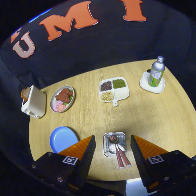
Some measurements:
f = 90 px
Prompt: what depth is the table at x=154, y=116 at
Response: 0.319m

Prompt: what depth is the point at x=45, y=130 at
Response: 0.475m

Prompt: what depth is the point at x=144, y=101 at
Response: 0.375m

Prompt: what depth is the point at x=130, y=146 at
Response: 0.284m

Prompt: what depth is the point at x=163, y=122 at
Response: 0.287m

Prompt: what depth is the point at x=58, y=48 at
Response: 0.505m

